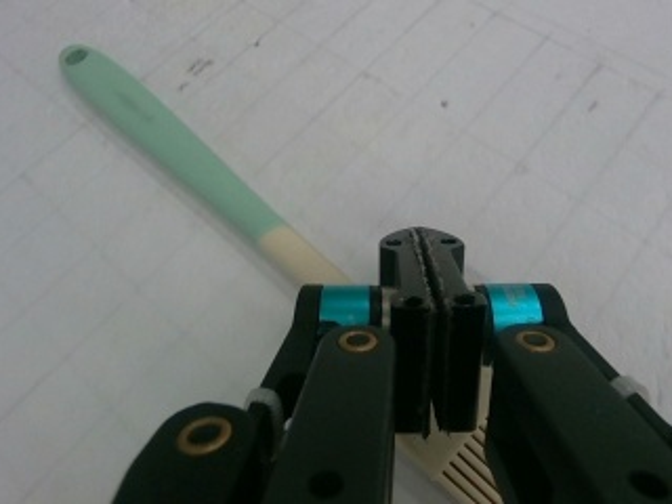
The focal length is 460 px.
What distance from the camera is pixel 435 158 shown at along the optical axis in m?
0.132

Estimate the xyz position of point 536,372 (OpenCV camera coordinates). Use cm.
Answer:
(2.7, 1.6, 5.9)

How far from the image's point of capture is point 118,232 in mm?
136

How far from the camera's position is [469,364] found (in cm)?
7.3

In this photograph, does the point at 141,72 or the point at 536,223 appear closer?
the point at 536,223

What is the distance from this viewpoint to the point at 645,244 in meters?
0.114

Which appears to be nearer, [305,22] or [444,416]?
[444,416]

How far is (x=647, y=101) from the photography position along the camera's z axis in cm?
13.2

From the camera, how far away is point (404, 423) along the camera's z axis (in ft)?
0.244

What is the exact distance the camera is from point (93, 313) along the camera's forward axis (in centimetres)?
12.6

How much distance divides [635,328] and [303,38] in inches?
5.33

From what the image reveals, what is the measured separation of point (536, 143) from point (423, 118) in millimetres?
35

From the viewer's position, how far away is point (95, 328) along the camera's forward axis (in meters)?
0.125

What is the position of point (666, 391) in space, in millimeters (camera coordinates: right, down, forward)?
(77, 33, 100)

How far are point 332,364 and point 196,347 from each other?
67mm

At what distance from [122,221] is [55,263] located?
21 millimetres

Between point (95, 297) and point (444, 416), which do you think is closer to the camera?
point (444, 416)

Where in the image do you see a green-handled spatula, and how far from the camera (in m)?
(171,137), 0.147 m
